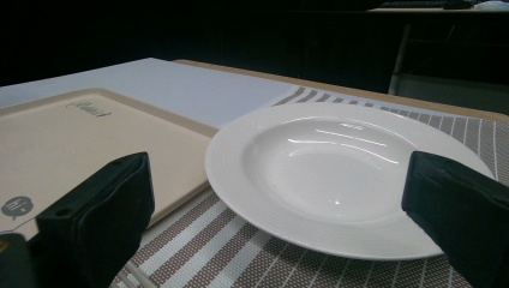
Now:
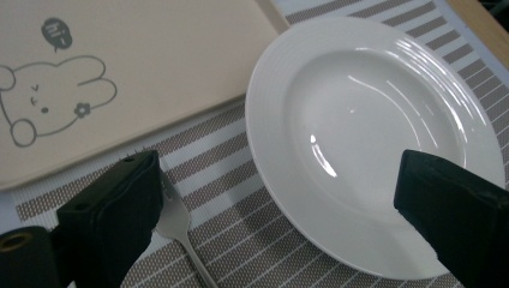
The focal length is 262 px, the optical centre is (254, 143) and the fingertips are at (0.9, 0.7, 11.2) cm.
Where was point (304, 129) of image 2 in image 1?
[275, 187]
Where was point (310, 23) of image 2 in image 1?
[237, 118]
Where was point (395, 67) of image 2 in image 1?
[327, 122]
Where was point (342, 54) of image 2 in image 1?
[276, 128]
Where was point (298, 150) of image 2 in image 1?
[277, 200]
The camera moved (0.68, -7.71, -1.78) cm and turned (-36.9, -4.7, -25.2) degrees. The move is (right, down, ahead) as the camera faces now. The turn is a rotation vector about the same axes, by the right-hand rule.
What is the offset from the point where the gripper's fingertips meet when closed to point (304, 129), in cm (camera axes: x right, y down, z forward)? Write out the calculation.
Match in image 1: (275, 187)
Lens distortion: small
Corrected for the turn = (275, 187) rotated by (36.9, 4.7, 25.2) degrees = (317, 24)
Shift in y = 24 - 129 = -105 px
Pixels from centre = 24 - 143 = -119 px
Depth = (focal length · move down - pixels from centre · move ahead) / shift = (262 · (-7.71) - (-119) · (-1.78)) / (-105) = (-2020.02 - 211.82) / (-105) = -2231.84 / (-105) = 21.3 cm
Right of the camera = (x - centre x) · depth / focal length = (304 - 254) · 21.3 / 262 = 4.1 cm
Down from the camera = (y - centre y) · depth / focal length = (129 - 143) · 21.3 / 262 = -1.1 cm
From the fingertips = (right, down, depth) - fingertips = (4.1, -1.1, 21.3) - (0.9, 0.7, 11.2) = (3.2, -1.8, 10.1) cm
Is that point where the fingertips would close? no
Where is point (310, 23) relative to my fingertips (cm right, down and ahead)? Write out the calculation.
Match in image 1: (237, 118)
Lens distortion: small
Corrected for the turn = (237, 118) rotated by (36.9, 4.7, 25.2) degrees = (320, -90)
Shift in y = -90 - 23 = -113 px
Pixels from centre = -90 - 143 = -233 px
Depth = (focal length · move down - pixels from centre · move ahead) / shift = (262 · (-7.71) - (-233) · (-1.78)) / (-113) = (-2020.02 - 414.74) / (-113) = -2434.76 / (-113) = 21.5 cm
Right of the camera = (x - centre x) · depth / focal length = (310 - 254) · 21.5 / 262 = 4.6 cm
Down from the camera = (y - centre y) · depth / focal length = (23 - 143) · 21.5 / 262 = -9.8 cm
From the fingertips = (right, down, depth) - fingertips = (4.6, -9.8, 21.5) - (0.9, 0.7, 11.2) = (3.7, -10.5, 10.3) cm
Is that point where the fingertips would close? no
